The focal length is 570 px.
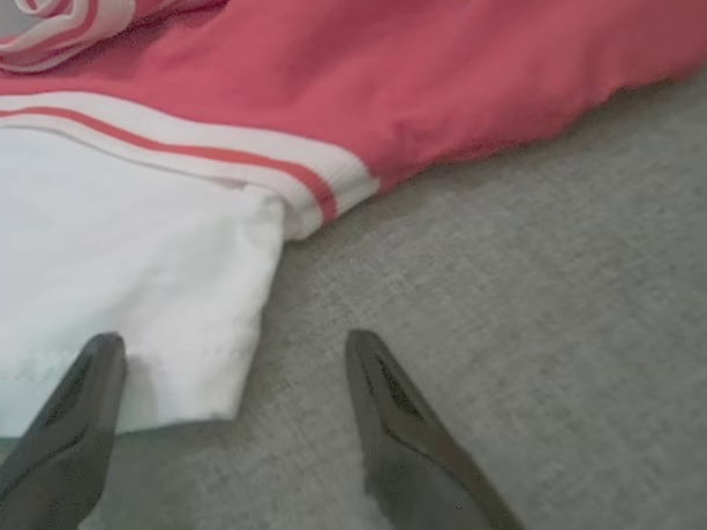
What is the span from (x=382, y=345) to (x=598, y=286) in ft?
0.141

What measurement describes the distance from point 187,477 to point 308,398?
0.082ft

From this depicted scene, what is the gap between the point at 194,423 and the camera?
9.5cm

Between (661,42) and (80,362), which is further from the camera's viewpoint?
(661,42)

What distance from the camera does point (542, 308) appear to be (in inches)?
4.35

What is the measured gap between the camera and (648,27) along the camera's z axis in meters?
0.142

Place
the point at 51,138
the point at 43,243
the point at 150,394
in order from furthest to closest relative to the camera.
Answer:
the point at 51,138
the point at 43,243
the point at 150,394

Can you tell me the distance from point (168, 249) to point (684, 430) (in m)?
0.093

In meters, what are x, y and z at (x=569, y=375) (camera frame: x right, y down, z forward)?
(0.036, 0.019, 0.103)

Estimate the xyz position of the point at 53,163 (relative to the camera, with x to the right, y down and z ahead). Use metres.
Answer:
(-0.077, -0.027, 0.135)

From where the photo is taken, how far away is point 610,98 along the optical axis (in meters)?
0.148

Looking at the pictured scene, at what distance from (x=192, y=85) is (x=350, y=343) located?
90mm

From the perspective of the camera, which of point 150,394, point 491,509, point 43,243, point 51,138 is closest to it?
point 491,509

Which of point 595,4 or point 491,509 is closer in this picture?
point 491,509

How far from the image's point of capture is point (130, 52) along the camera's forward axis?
0.172 meters

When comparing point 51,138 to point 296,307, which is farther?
point 51,138

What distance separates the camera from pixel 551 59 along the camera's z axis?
0.438 ft

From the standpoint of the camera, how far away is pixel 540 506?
8.9 centimetres

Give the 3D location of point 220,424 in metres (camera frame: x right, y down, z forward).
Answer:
(-0.023, 0.028, 0.095)

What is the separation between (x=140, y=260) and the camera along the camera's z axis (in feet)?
0.351

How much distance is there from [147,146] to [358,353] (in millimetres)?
76

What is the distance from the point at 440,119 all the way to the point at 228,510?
0.090 m

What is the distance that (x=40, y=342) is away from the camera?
0.099m
